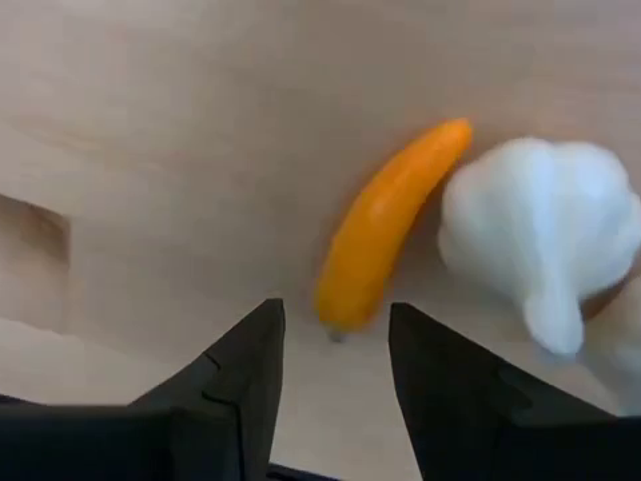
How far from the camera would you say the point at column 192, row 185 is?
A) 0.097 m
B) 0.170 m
A
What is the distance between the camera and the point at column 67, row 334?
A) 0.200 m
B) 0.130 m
B
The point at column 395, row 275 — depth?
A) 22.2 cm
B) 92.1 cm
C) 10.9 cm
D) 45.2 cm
C
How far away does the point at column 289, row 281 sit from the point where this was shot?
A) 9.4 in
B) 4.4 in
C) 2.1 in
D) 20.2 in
B
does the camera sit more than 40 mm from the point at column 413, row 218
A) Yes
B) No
A
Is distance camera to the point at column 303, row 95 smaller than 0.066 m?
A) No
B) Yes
A
